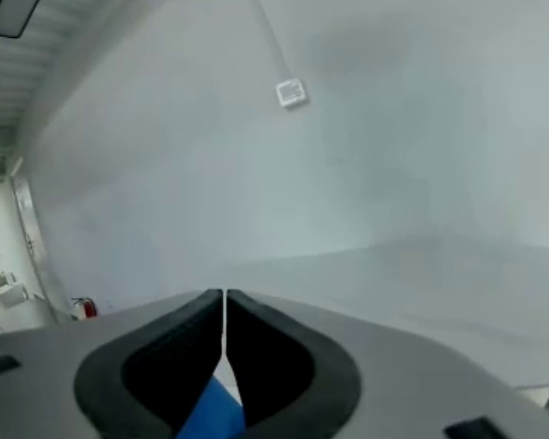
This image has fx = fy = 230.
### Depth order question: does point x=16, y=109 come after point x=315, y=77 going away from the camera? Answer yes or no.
yes

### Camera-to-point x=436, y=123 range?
Point x=436, y=123 has a depth from the camera of 66.8cm.

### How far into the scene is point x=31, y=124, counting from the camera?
The distance from the camera to point x=31, y=124 is 147.8cm.

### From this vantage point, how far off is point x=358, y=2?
Seen from the camera, point x=358, y=2 lies at a depth of 59.5cm.

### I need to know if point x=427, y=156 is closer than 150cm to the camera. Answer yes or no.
yes

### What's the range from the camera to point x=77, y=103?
The distance from the camera to point x=77, y=103 is 113.4cm.

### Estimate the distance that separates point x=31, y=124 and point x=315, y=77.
As the crow flies, point x=31, y=124 to point x=315, y=77 is 287.6cm.

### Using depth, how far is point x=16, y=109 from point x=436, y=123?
The estimated distance from point x=436, y=123 to point x=16, y=109 is 361.5cm.

